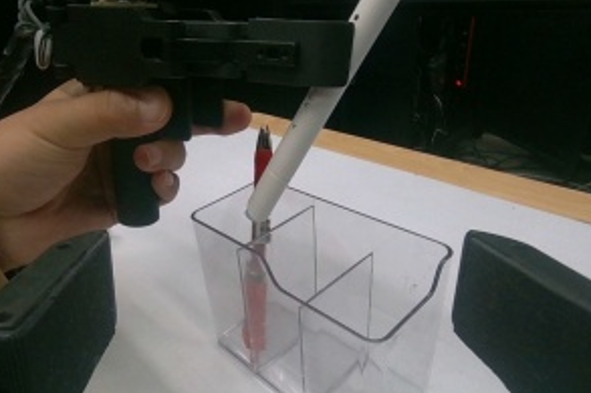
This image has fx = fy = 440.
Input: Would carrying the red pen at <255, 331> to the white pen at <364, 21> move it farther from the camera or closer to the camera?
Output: closer
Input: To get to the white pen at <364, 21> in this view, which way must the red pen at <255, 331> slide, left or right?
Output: right
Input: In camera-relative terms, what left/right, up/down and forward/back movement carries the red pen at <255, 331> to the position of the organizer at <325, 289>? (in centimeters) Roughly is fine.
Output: right: 3 centimetres, up: 3 centimetres, back: 3 centimetres
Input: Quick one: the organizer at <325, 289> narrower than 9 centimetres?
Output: no
